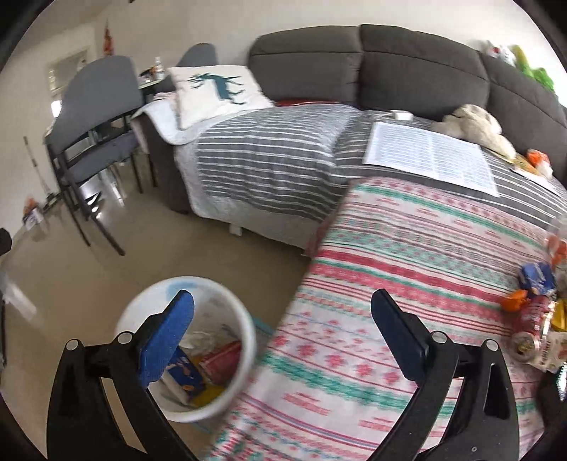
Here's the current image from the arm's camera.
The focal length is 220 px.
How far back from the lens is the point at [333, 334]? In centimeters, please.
19.0 cm.
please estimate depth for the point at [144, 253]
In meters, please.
0.777 m.
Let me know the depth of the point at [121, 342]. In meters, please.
0.058 m.
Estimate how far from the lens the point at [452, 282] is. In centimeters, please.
20.7 cm.
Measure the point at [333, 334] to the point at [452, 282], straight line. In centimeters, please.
16.6 cm.
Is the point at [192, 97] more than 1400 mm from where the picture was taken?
No.
